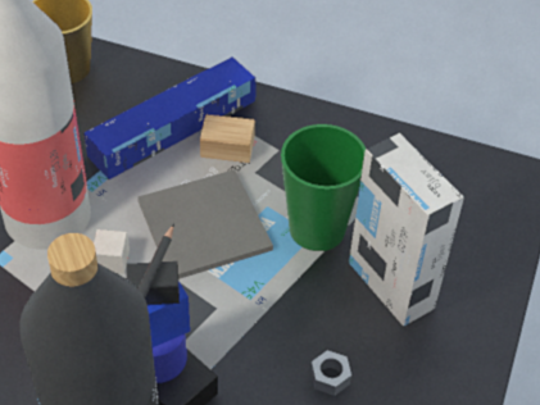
- Estimate the true distance between the nut located at (x=336, y=364) and the block located at (x=160, y=285). (in cm) Number only.
= 21.1
- What's the straight distance from point (x=66, y=262) over to point (x=299, y=58) (cm)? Number only.
= 154.7
- Determine whether the nut located at (x=336, y=364) is positioned at a distance of less than 120 cm from the camera. Write 1 for yes and 0 for no.
= 1
